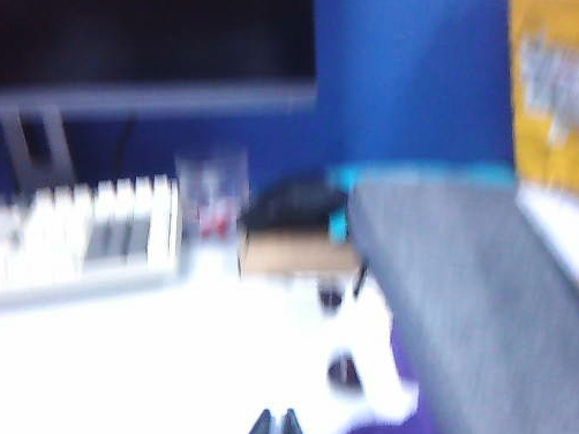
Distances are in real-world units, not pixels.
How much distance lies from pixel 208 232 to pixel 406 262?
307 mm

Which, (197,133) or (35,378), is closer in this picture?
(35,378)

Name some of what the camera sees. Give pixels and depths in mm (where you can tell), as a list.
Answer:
- clear cup (212, 199)
- black mouse (298, 202): 516 mm
- brown box (298, 252): 515 mm

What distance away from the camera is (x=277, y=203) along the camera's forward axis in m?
0.521

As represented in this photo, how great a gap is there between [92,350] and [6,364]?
0.207ft

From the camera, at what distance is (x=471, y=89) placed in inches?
23.91

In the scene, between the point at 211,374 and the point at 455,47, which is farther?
the point at 455,47

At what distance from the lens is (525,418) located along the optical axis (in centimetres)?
24.7

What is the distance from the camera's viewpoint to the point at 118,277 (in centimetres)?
49.3

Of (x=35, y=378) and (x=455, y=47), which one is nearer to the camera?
(x=35, y=378)

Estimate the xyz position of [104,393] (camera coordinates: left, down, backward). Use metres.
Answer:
(0.132, 0.126, -0.390)

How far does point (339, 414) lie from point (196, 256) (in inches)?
10.58

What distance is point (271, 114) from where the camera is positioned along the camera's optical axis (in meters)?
0.624

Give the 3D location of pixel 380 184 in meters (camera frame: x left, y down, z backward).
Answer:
(-0.076, -0.028, -0.438)

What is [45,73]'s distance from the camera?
1.591 feet

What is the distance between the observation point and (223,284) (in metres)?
0.518

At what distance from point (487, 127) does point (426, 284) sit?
371 mm

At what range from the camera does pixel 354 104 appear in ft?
2.022
